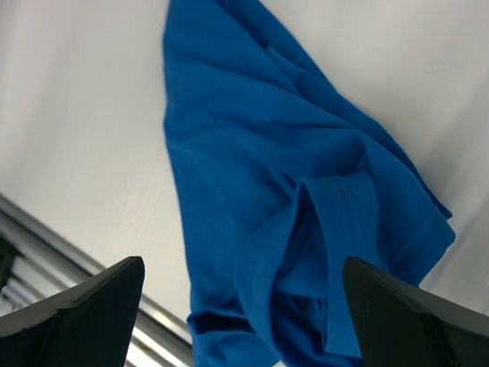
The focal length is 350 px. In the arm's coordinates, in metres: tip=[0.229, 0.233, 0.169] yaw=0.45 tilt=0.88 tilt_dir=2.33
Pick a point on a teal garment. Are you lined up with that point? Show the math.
Teal garment: pixel (267, 269)
Spot straight below the gripper: (297, 239)
Offset right in the picture ≈ -0.019 m
Offset up in the picture ≈ -0.020 m
Picture right, in the arm's axes = (cos(yaw), sin(yaw)) = (cos(0.45), sin(0.45)) = (0.900, 0.435)
Picture up, in the arm's axes = (-sin(yaw), cos(yaw)) = (-0.435, 0.900)
Move = offset right · picture right + offset up · picture up = -0.019 · (0.900, 0.435) + (-0.020) · (-0.435, 0.900) = (-0.008, -0.026) m
New position = tip + move = (0.229, 0.233) + (-0.008, -0.026) = (0.221, 0.207) m
Distance to move = √((-0.008)² + (-0.026)²) = 0.027 m
Lined up (within 0.02 m)? 0.027 ≥ 0.02, so no
